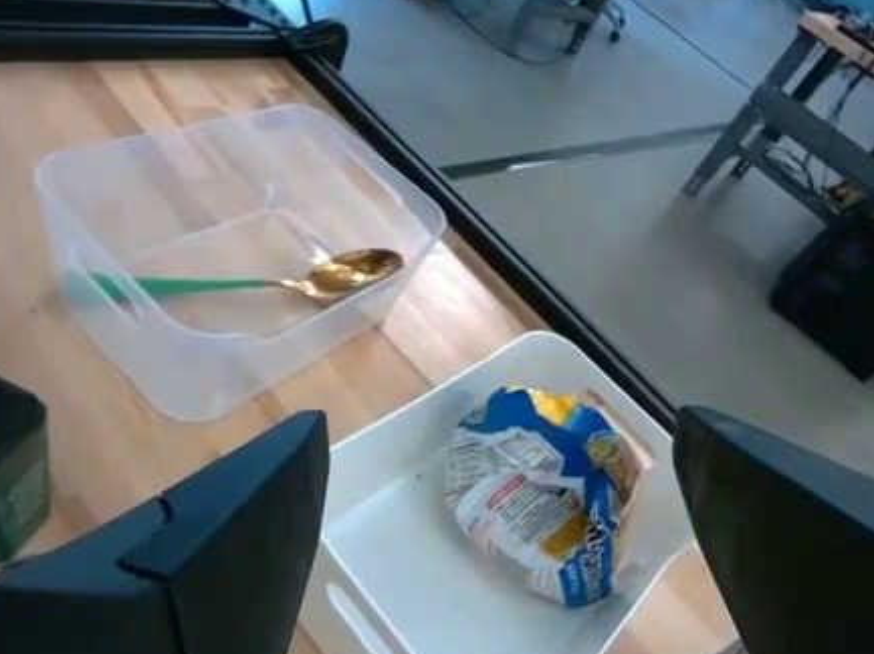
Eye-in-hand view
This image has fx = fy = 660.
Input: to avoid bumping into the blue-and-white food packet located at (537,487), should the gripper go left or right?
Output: Left.
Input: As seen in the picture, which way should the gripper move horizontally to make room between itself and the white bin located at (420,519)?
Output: Right.
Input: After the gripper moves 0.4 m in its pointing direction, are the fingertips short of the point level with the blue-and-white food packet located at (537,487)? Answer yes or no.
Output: No.
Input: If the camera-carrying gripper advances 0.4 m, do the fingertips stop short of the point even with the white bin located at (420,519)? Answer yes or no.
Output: No.
